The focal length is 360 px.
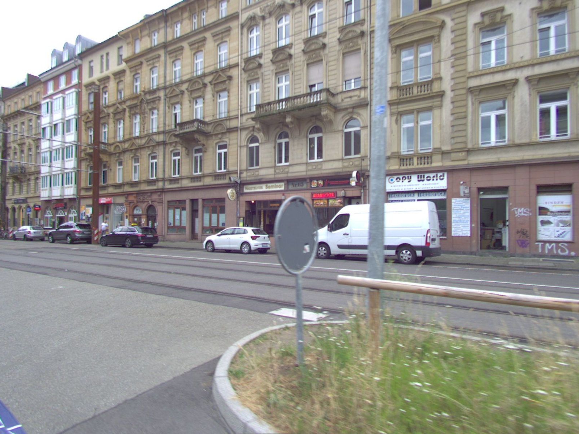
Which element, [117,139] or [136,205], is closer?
[136,205]

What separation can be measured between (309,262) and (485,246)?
10.9 m

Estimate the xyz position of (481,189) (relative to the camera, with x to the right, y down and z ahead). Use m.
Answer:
(9.15, -1.27, 17.72)

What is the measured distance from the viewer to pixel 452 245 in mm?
17974

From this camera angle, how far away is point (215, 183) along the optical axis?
1040 inches

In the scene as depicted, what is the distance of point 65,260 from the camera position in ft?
45.8

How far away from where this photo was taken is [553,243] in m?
15.9

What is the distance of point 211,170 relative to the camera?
26.8 m

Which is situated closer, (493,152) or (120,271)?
(120,271)

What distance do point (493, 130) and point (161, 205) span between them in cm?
2375

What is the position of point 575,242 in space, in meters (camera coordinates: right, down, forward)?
(11.82, 1.04, 15.56)

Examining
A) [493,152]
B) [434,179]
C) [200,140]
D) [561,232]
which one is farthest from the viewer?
[200,140]

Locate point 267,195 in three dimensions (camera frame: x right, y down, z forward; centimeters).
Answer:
(-149, -142, 2397)

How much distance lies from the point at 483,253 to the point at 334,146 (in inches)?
374

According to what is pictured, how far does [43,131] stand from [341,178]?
38192 millimetres

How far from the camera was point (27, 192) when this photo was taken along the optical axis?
4389cm

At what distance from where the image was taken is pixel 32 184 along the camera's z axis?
42976mm

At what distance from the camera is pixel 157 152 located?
30112 mm

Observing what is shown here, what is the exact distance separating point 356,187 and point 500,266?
8599 mm

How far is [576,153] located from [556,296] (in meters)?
11.2

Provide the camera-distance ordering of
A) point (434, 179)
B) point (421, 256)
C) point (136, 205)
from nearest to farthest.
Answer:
point (421, 256)
point (434, 179)
point (136, 205)

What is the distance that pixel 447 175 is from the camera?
18190 millimetres

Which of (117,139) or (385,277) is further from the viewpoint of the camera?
(117,139)
